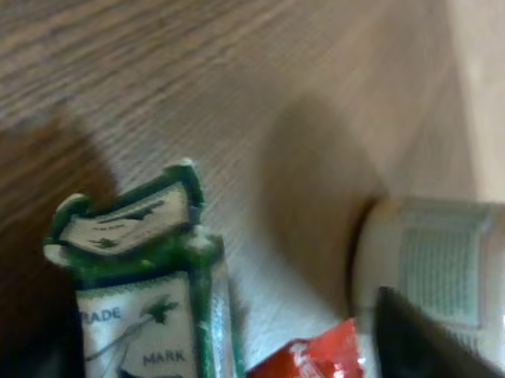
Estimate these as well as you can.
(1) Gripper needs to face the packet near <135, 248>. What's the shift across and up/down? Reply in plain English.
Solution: That's 0.015 meters to the left and 0.029 meters up.
